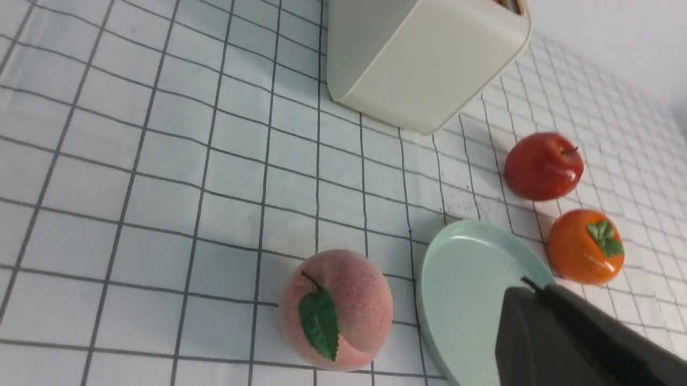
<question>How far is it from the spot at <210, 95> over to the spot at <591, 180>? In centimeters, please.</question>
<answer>~55.3 cm</answer>
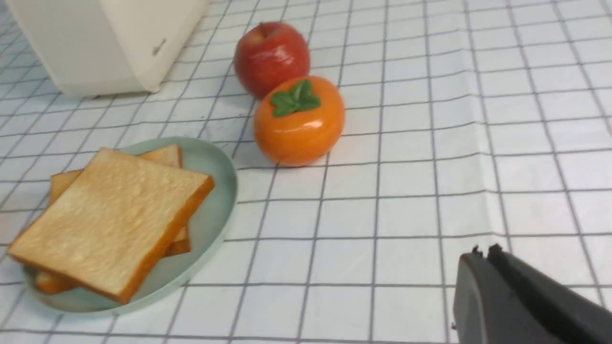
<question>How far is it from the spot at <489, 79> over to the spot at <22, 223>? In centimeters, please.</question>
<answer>~48.1 cm</answer>
